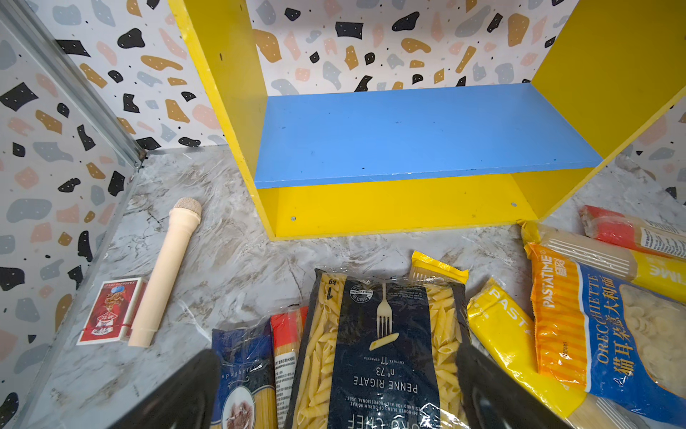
Would the gripper need to travel left to come in line with the small red card box at (115, 307), which stays still? yep
Which lateral side of the penne bag at (384, 334), as seen in the photo, are the fingertips on? left
Would the gripper's fingertips be short of the small red card box at (115, 307) after a 0.09 meters push forward? yep
